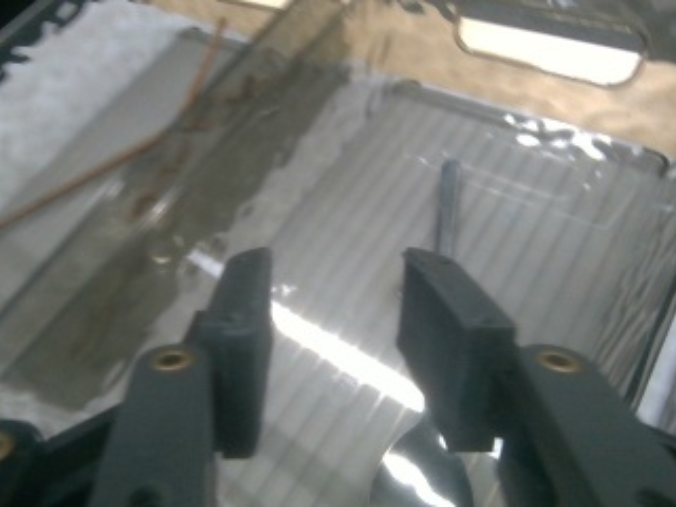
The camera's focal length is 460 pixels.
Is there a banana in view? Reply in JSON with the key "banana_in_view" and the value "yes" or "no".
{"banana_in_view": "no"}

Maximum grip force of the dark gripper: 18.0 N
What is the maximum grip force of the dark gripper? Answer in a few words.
18.0 N

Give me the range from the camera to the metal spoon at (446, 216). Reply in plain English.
I'd say 23.6 centimeters.

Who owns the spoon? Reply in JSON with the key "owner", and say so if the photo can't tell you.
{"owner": "can't tell from the photo"}

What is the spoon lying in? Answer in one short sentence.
The spoon is lying in a clear, ridged plastic tray.

